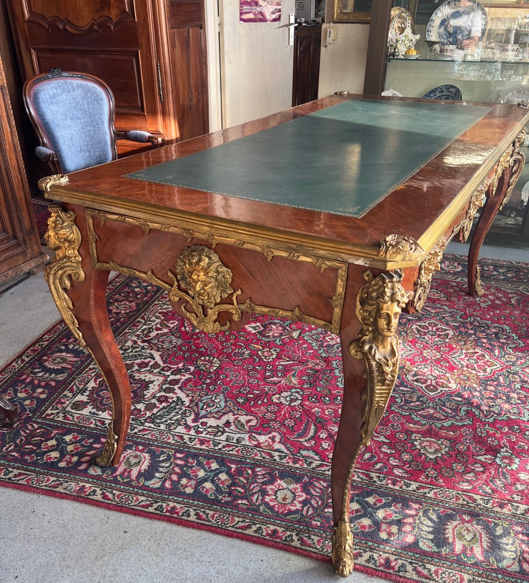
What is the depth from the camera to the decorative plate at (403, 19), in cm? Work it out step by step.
Opposite edges: (399, 6), (399, 36)
Actual size across the view ≈ 17.8 cm
Size in pixels = 36 − 6 = 30 px
Focal length ≈ 510 px
Distance = focal length × actual size ÷ size in pixels = 510 × 17.8 ÷ 30 = 302.6 cm
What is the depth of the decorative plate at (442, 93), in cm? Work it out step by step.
Opposite edges: (422, 96), (462, 99)
Actual size across the view ≈ 25.4 cm
Size in pixels = √((462 − 422)² + (99 − 96)²) = 40 px
Distance = focal length × actual size ÷ size in pixels = 510 × 25.4 ÷ 40 = 323.9 cm
